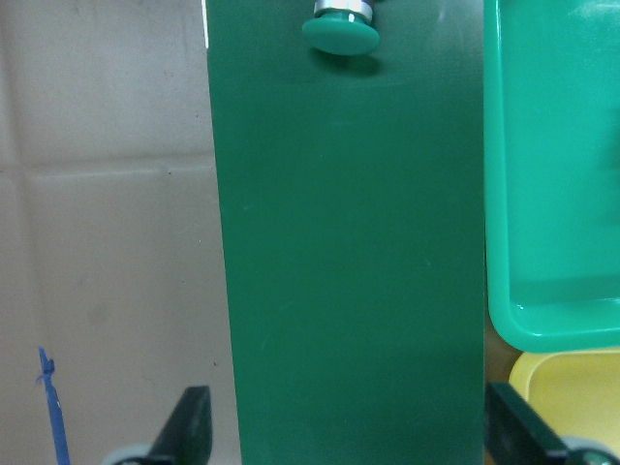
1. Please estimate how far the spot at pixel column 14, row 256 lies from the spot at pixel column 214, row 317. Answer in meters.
0.155 m
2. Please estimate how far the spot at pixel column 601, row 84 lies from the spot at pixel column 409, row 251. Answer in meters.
0.188 m
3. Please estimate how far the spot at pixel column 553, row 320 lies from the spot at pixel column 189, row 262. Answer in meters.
0.263 m
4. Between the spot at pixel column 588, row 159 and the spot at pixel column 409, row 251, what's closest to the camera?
the spot at pixel column 409, row 251
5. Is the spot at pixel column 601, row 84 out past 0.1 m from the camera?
yes
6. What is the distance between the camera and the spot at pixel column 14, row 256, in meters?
0.330 m
